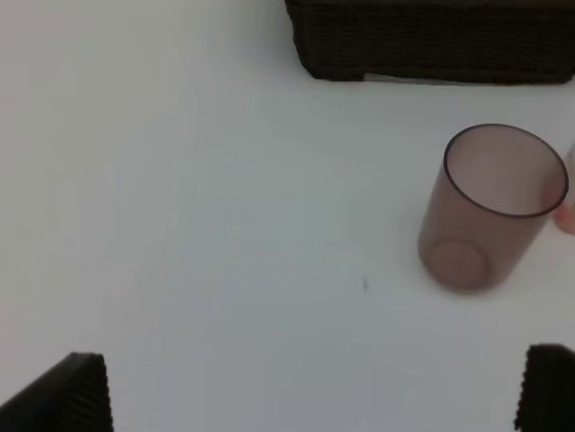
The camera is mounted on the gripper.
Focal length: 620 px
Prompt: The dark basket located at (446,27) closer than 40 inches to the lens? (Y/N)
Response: Y

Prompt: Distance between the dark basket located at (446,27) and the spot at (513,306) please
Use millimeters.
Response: That's roughly 220 millimeters.

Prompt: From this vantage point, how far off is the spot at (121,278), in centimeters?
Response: Roughly 43.2 centimeters from the viewpoint.

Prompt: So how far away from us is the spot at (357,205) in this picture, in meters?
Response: Depth: 0.479 meters.

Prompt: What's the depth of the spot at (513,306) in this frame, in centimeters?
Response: The camera is 43.1 centimeters from the spot at (513,306).

